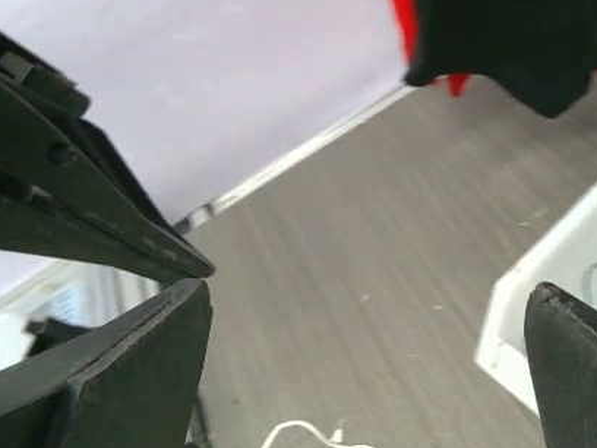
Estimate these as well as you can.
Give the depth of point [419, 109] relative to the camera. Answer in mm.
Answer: 673 mm
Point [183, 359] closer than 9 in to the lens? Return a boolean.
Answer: true
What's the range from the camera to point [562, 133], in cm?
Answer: 55.5 cm
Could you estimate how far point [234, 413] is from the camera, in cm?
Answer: 54.2 cm
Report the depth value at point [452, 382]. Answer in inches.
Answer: 18.1 in
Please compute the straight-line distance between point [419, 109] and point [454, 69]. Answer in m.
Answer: 0.209 m
